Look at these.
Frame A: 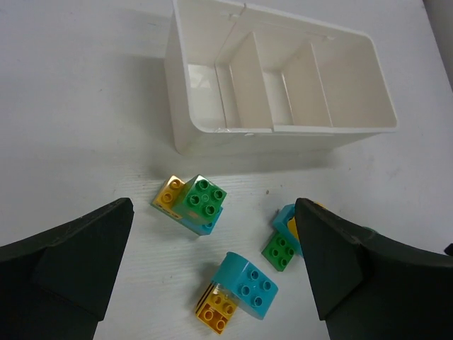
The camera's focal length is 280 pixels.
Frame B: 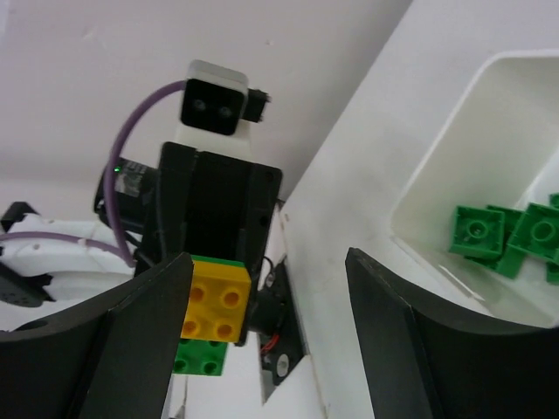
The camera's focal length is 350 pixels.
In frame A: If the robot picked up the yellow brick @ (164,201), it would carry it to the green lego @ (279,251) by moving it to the right in the frame.
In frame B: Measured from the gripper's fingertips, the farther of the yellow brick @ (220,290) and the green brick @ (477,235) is the green brick.
